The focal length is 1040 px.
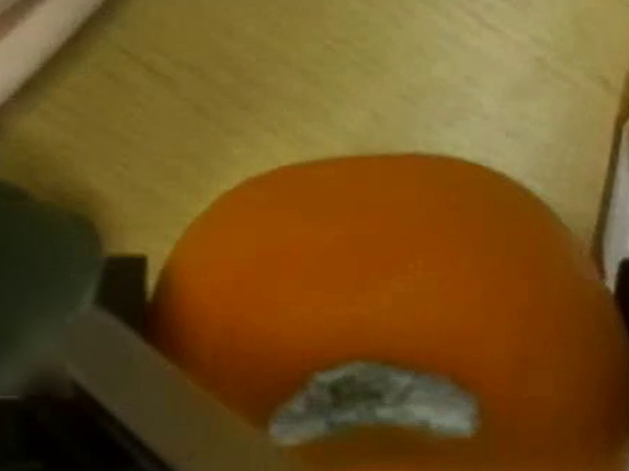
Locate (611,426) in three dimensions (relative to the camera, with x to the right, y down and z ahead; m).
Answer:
(0.038, 0.024, 0.142)

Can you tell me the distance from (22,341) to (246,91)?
0.306ft

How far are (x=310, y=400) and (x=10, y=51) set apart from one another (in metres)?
0.178

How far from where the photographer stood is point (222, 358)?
0.134m

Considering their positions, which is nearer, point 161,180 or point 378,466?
point 378,466

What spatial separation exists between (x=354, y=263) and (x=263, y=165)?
0.537 feet

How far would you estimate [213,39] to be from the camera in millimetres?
290

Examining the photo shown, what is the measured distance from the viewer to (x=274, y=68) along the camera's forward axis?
0.966ft

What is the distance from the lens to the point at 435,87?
0.305 metres

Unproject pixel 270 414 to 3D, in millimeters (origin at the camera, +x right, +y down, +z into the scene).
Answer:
(-6, 22, 130)

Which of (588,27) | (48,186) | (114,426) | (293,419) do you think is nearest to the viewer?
(114,426)

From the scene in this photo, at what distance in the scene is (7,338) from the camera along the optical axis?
26.0 cm

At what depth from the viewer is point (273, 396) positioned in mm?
130

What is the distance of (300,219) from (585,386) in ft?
0.138

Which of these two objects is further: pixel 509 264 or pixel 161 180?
pixel 161 180

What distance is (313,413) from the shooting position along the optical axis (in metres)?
0.128

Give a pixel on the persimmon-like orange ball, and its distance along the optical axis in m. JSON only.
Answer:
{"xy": [392, 281], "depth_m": 0.135}

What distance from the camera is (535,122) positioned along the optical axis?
1.026ft
